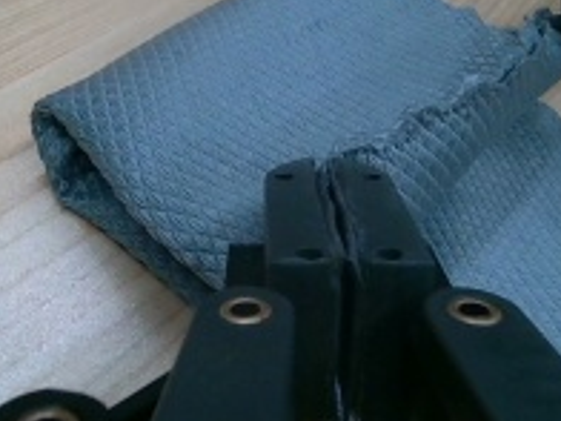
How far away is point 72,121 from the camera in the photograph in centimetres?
11.2

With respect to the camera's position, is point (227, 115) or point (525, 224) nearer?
point (227, 115)

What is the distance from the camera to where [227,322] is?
0.232 ft

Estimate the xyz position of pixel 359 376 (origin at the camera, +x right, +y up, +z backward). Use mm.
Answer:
(10, -21, -79)

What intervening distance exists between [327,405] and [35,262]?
0.07m

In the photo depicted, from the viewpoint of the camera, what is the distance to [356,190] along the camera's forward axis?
0.314ft

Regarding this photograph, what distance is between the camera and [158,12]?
17.7 cm

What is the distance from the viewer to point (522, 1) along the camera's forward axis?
0.724ft

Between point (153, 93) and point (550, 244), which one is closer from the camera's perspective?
point (153, 93)

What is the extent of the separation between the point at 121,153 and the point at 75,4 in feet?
0.28

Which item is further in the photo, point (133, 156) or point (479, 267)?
point (479, 267)

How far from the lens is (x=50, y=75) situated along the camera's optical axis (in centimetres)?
15.5

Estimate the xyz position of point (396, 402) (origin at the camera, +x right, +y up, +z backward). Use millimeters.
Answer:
(14, -24, -80)

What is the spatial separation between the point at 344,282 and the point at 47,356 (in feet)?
0.21

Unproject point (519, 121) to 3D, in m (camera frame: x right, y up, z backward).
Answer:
(0.066, 0.024, -0.171)

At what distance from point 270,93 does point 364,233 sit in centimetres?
6.8

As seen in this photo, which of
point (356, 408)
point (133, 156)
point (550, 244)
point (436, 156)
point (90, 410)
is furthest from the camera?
point (550, 244)

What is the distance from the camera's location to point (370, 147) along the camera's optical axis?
0.408ft

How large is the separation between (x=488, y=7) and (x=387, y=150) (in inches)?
4.66

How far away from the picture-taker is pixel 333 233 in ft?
0.29

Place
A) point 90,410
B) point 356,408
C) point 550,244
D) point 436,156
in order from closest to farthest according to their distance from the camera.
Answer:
point 90,410 < point 356,408 < point 436,156 < point 550,244

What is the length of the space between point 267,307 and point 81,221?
0.07m

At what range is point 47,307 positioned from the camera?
0.12 metres
